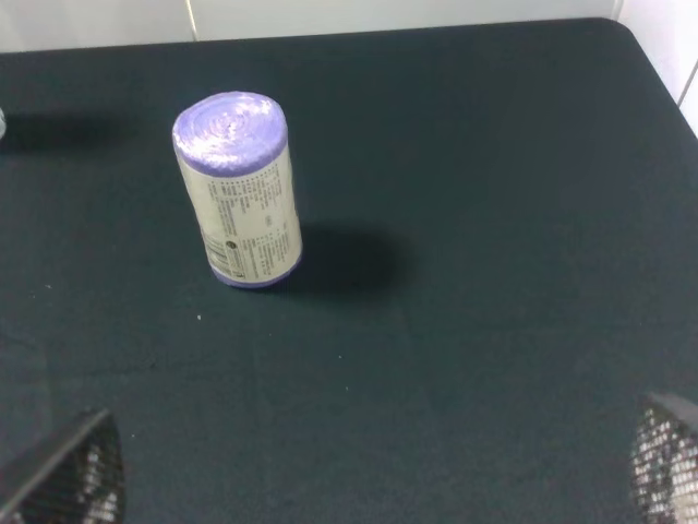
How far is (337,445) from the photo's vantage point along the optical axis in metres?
0.387

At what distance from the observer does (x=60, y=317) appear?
0.441m

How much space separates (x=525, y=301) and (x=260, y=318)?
0.586ft

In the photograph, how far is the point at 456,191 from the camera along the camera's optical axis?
1.678 ft

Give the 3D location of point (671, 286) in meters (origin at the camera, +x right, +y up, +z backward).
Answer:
(0.219, -0.016, -0.458)

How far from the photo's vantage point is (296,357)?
1.388 feet

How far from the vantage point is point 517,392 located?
1.342 ft

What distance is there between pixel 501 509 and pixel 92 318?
281 millimetres

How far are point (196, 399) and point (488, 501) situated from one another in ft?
0.589

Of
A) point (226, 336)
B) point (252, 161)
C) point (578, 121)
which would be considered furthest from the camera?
point (578, 121)

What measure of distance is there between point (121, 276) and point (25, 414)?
107mm

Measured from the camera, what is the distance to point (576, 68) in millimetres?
602

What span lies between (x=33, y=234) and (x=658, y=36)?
549 mm

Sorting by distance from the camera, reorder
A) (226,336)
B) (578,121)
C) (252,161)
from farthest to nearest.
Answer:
(578,121) → (226,336) → (252,161)

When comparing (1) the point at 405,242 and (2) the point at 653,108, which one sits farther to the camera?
(2) the point at 653,108

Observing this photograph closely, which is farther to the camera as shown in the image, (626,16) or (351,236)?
(626,16)

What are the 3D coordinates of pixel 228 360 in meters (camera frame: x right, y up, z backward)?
(-0.078, -0.062, -0.422)

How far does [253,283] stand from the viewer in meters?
0.446

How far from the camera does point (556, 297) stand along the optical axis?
1.484 ft

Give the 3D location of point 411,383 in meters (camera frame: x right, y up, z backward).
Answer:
(0.037, -0.075, -0.412)

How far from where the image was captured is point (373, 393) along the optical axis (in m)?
0.408

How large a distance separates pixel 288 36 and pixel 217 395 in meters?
0.366

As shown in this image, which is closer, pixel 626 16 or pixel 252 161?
pixel 252 161
